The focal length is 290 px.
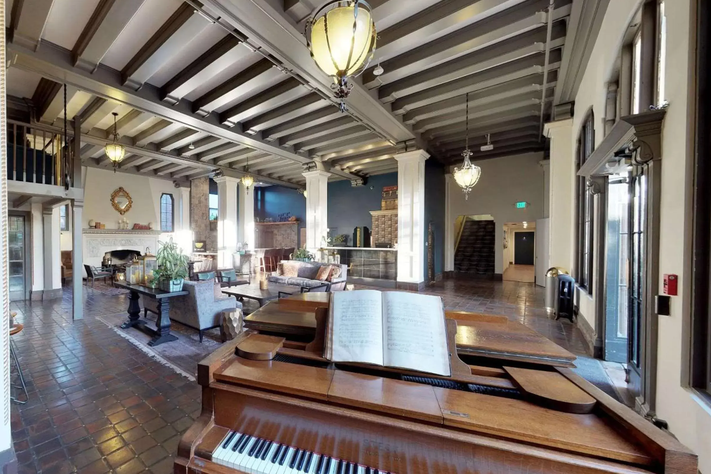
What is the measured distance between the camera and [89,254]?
8.84m

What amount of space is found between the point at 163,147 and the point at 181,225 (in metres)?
4.24

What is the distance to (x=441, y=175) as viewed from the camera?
975cm

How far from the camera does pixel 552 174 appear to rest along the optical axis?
17.9 feet

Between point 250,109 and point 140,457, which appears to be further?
point 250,109

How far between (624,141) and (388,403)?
2.66 meters

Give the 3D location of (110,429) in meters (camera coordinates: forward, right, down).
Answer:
(2.02, -1.77, 1.39)

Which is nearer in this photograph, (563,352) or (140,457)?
(563,352)

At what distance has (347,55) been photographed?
1.80 metres

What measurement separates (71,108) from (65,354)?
5.00 meters

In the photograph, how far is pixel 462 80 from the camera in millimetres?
4768

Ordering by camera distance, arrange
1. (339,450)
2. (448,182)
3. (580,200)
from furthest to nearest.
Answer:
1. (448,182)
2. (580,200)
3. (339,450)

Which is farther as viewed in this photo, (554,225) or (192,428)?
(554,225)

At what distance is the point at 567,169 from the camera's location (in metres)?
5.28

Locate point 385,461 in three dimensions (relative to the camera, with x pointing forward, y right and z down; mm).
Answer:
(871, 92, 691)

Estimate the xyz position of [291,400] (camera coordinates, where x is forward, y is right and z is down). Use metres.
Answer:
(0.94, -0.21, 0.54)

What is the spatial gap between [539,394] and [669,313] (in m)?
1.61

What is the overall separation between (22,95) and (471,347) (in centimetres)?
824

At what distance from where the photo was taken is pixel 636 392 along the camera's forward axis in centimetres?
242

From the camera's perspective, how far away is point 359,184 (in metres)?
11.0

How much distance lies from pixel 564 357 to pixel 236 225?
33.9ft

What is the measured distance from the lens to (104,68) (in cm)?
417

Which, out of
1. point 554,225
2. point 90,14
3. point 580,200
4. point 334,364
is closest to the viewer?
point 334,364
